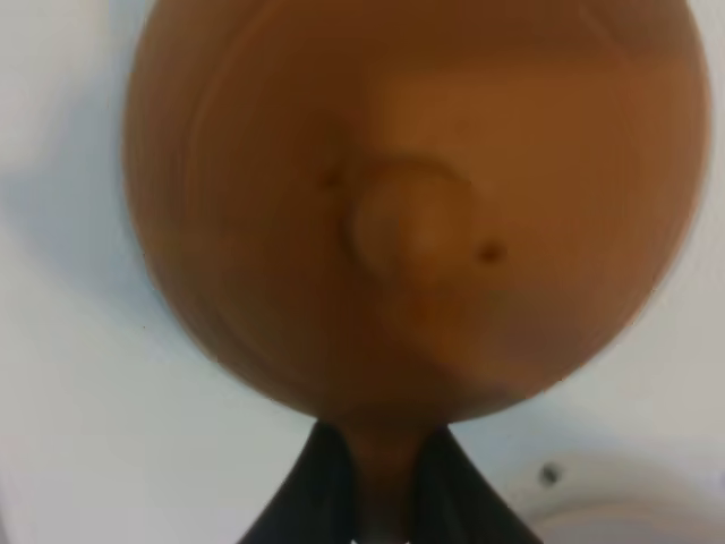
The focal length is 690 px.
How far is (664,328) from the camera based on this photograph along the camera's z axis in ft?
0.79

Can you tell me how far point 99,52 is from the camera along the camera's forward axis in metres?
0.24

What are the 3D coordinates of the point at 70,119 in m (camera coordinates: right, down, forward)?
(-0.106, -0.055, 0.255)

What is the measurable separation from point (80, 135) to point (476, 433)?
0.19 metres

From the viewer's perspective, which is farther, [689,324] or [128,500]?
[128,500]

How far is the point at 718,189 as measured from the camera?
0.716 feet

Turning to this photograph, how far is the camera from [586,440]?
10.54 inches

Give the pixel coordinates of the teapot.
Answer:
[408, 204]

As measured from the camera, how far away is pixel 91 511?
33.0cm

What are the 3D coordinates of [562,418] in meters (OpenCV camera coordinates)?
(0.078, 0.058, 0.267)

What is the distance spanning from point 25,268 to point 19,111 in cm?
6.4

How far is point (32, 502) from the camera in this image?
340 millimetres

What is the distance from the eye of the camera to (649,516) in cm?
27.0

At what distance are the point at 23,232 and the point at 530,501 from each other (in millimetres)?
232

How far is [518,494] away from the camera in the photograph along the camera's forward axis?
285mm

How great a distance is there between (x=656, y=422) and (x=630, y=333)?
0.129 ft
